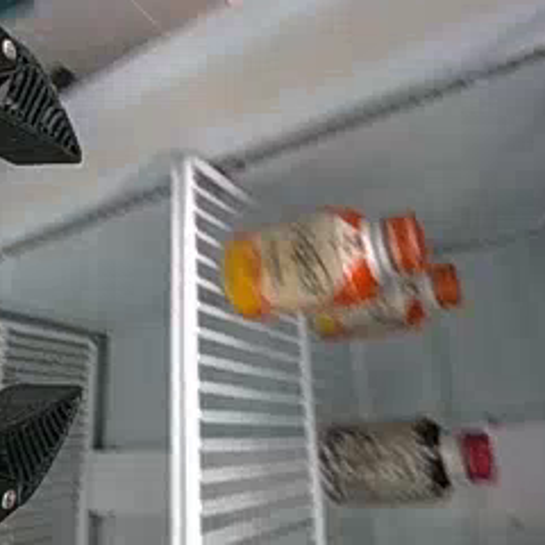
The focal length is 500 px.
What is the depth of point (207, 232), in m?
0.36
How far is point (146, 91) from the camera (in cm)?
29.8
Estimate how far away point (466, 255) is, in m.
0.55
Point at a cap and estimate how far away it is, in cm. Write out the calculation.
Position in the image: (405, 232)
Edge pixels: (400, 216), (412, 272)
Size in pixels = sqrt((412 - 400)**2 + (272 - 216)**2) = 57 px
Physical size ~ 3.4 cm
Distance = focal length * physical size / size in pixels = 500 * 3.4 / 57 = 29.8 cm
